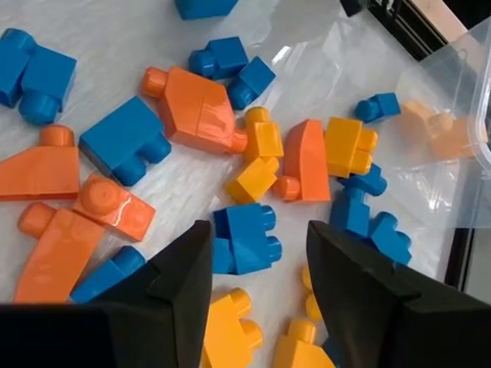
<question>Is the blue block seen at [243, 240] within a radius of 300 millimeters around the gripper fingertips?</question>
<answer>Yes</answer>
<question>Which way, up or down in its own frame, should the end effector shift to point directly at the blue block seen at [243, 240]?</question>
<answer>Down</answer>
